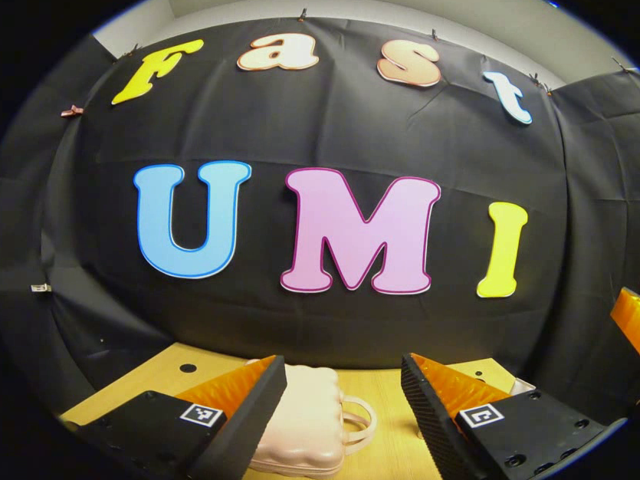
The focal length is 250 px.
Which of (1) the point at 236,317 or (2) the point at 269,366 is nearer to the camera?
(2) the point at 269,366

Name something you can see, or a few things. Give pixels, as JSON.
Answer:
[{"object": "wooden table", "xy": [391, 472]}]

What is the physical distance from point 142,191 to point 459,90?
931mm

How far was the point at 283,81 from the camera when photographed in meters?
0.511

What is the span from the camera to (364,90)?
51.6 cm

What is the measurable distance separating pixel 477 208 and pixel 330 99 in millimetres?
486

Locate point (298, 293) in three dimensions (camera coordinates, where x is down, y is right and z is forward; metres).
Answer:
(0.136, -0.051, 0.550)

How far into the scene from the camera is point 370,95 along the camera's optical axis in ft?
1.695

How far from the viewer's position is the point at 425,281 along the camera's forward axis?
0.546 meters

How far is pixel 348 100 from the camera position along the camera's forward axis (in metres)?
0.518

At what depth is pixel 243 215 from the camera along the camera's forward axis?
53.1 cm

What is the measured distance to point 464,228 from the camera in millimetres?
541

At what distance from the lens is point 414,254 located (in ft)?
1.766

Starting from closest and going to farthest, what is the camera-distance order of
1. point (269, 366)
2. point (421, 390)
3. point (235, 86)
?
point (421, 390)
point (269, 366)
point (235, 86)

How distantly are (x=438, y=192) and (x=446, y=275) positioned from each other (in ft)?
0.761

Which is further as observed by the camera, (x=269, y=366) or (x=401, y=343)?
(x=401, y=343)

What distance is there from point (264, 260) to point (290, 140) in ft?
1.018

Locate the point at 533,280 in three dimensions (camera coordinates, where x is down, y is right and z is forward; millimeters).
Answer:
(141, 665, 553)
